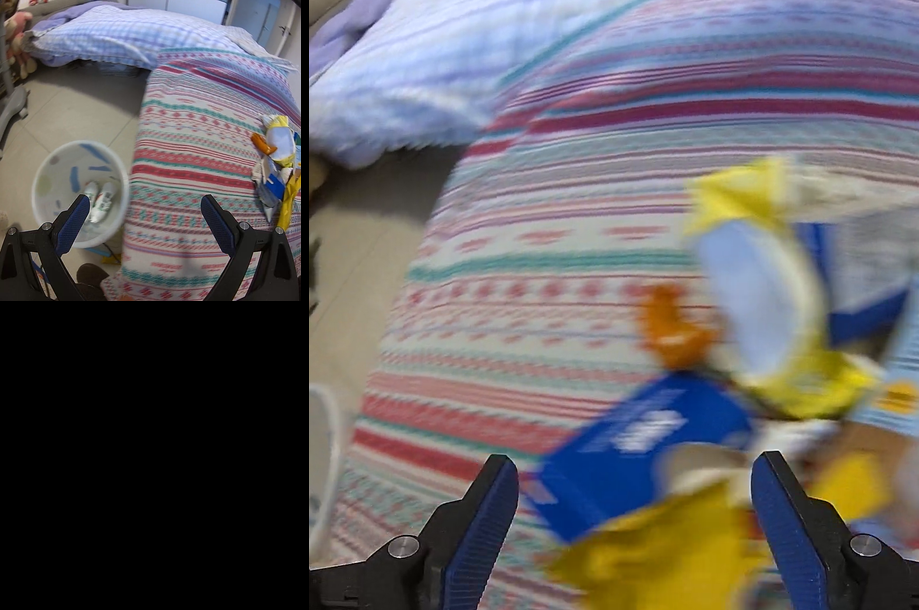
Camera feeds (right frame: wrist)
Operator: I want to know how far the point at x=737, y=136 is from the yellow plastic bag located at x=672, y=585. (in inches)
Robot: Around 11.0 inches, point to point.
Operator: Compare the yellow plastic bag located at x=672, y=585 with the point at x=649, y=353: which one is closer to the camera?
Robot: The yellow plastic bag located at x=672, y=585, I think.
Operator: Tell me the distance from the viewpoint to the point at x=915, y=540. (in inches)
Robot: About 4.6 inches from the camera.
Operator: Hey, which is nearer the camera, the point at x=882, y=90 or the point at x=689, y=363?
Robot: The point at x=689, y=363 is closer.
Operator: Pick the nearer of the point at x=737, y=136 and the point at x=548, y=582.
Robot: The point at x=548, y=582 sits closer.
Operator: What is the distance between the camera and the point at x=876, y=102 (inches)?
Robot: I'd say 8.6 inches.
